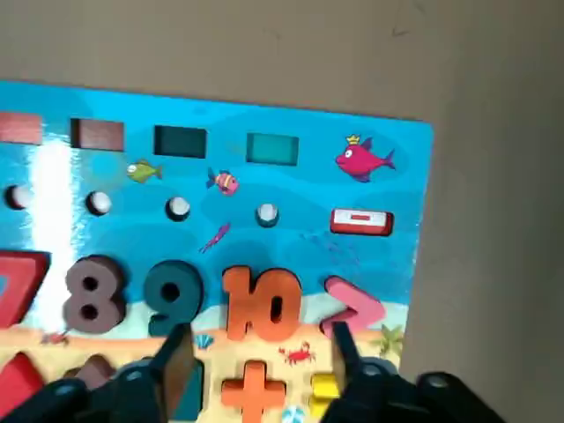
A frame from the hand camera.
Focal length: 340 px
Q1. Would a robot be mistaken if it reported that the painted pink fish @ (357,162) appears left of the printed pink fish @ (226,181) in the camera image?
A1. Yes

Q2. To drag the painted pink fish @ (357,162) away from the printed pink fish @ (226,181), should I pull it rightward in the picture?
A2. Yes

